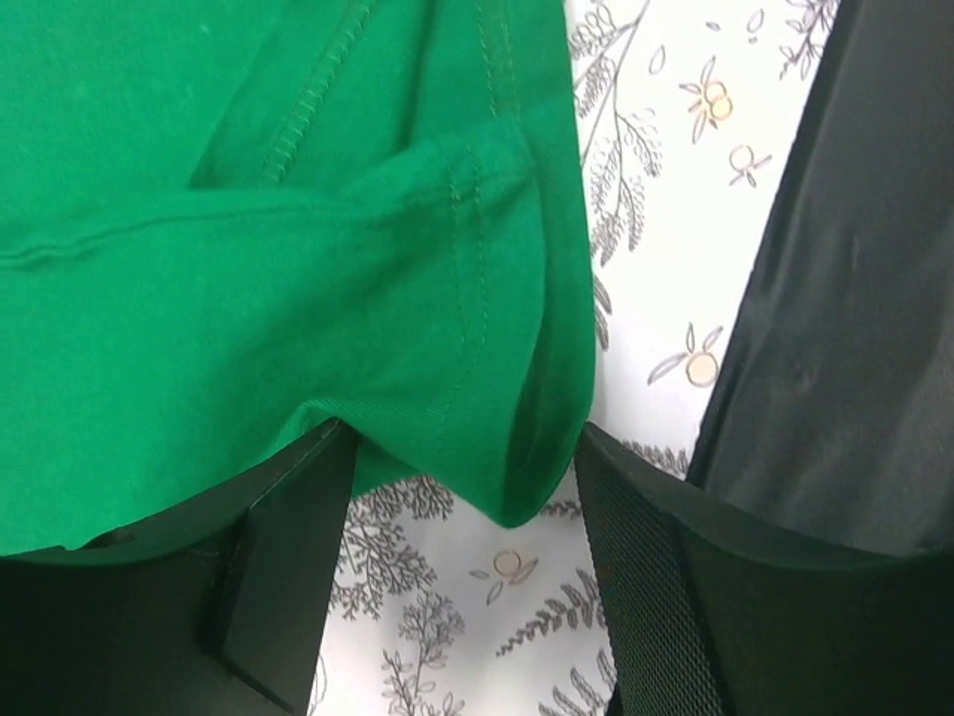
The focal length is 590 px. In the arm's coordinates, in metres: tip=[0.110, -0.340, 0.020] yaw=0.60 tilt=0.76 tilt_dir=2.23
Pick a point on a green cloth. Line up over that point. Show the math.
Green cloth: pixel (289, 215)
Spot straight below the gripper: (459, 434)
Gap right in the image ~ -0.038 m
Gap up in the image ~ 0.054 m
Image right, in the arm's axes = (cos(yaw), sin(yaw)) = (cos(0.60), sin(0.60)) = (0.825, 0.565)
Image up, in the arm's axes = (-sin(yaw), cos(yaw)) = (-0.565, 0.825)
Move = gap right * image right + gap up * image up = -0.038 * (0.825, 0.565) + 0.054 * (-0.565, 0.825) = (-0.062, 0.023) m
Goal = tip + move = (0.110, -0.340) + (-0.062, 0.023) = (0.048, -0.317) m
Length of the move = sqrt((-0.062)**2 + 0.023**2) = 0.066 m
Already lined up (within 0.02 m)? 0.066 >= 0.02, so no
